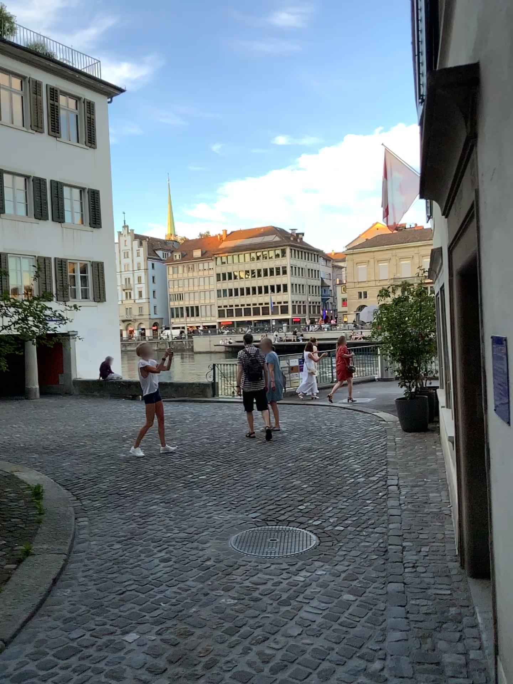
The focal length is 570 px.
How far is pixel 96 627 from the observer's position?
3154 mm

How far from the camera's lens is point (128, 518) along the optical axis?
4.98 m

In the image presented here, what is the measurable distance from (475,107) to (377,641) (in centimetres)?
261

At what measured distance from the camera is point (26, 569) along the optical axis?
150 inches

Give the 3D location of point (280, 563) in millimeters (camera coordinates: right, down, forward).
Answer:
(176, 1606, 4000)

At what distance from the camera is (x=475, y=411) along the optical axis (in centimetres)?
355

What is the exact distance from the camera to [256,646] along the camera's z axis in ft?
9.73

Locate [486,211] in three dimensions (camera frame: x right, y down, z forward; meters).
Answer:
(0.83, -0.44, 2.05)

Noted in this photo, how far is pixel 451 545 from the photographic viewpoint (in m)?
4.25

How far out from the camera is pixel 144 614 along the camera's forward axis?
10.8ft

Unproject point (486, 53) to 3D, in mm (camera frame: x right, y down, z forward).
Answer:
(718, -874, 1775)

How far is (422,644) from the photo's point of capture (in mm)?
2957

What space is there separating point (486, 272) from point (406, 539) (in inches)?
117

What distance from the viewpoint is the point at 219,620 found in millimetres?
3230
